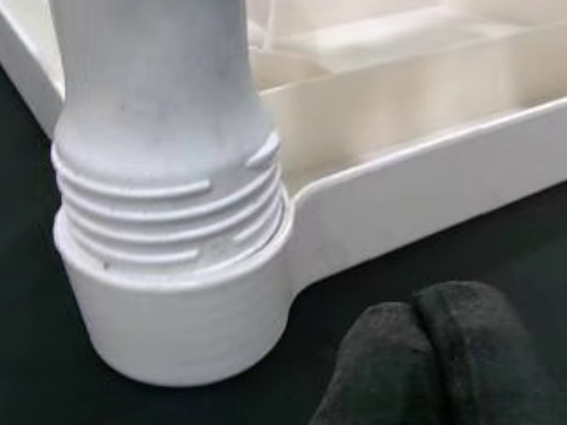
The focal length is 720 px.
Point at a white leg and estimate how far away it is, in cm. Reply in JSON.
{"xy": [172, 223], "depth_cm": 13.1}
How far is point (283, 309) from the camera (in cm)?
16.2
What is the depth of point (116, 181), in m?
0.128
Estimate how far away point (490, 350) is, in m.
0.075
